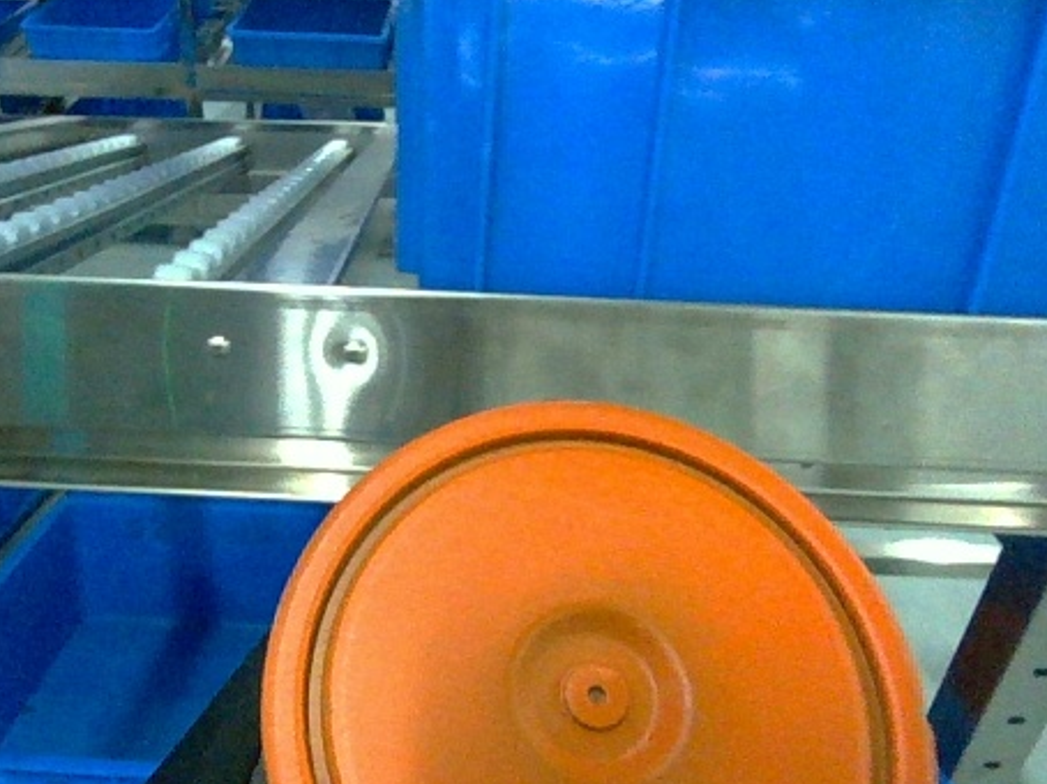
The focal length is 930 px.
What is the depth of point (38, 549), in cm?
93.9
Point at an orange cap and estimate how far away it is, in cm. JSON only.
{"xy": [596, 686], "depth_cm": 6.4}
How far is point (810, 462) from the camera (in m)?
0.393
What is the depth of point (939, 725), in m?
0.732
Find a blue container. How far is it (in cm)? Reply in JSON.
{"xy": [114, 623], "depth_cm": 106.6}
